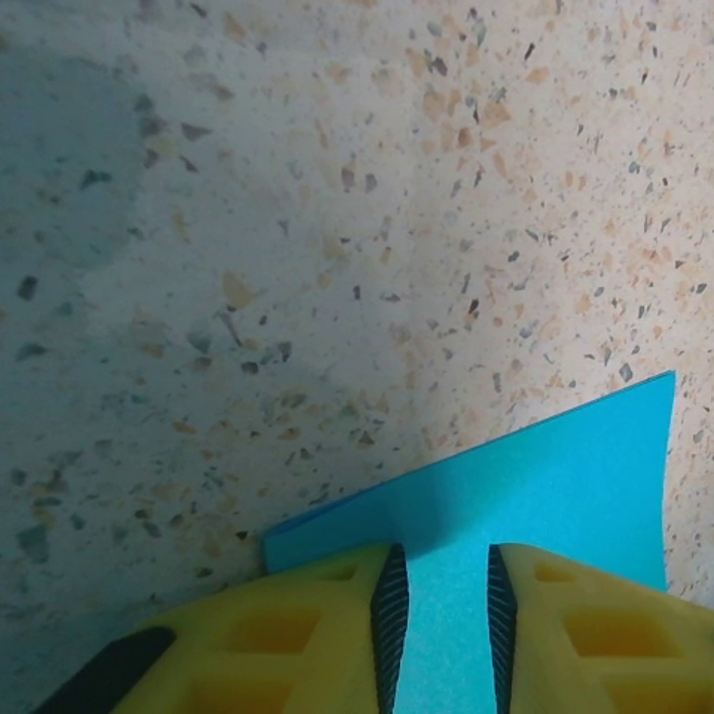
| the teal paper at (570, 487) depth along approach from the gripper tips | 2.5 centimeters |
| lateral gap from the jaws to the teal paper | Right by 2.5 centimeters |
